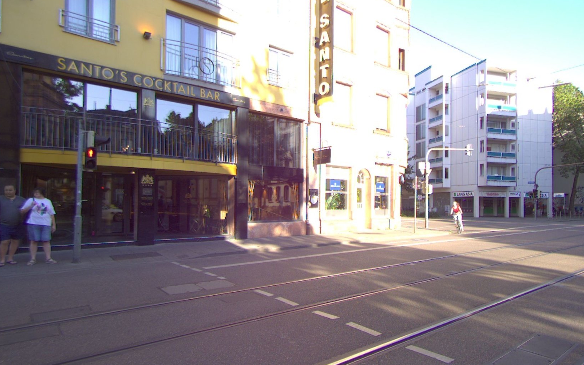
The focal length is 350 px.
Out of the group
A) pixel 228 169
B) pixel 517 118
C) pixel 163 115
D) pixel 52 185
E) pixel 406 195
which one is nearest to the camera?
pixel 163 115

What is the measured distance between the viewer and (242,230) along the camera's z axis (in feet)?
44.0

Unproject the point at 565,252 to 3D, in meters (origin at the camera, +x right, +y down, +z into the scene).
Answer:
(8.14, 2.02, 10.29)

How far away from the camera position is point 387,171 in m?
19.9

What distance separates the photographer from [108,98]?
1137cm

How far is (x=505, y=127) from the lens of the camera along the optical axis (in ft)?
141

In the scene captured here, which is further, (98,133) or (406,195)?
(406,195)

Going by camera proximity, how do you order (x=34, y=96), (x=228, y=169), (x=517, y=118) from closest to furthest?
1. (x=34, y=96)
2. (x=228, y=169)
3. (x=517, y=118)

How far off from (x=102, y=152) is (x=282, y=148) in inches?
285

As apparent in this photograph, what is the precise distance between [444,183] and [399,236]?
36041 millimetres

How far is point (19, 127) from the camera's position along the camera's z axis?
9941 millimetres

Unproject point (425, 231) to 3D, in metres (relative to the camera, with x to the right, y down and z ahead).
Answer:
(6.54, 2.31, 17.13)

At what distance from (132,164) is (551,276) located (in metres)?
11.2

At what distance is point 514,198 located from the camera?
1967 inches

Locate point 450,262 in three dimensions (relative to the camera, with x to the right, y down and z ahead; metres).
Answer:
(3.97, 1.93, 8.73)

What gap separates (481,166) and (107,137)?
138 feet

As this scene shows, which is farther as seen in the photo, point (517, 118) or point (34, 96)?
point (517, 118)

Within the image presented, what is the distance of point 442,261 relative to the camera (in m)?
8.71

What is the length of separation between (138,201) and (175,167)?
1622 millimetres

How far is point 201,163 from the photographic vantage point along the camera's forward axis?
1230 centimetres

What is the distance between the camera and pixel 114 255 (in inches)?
372

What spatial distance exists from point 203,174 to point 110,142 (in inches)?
223
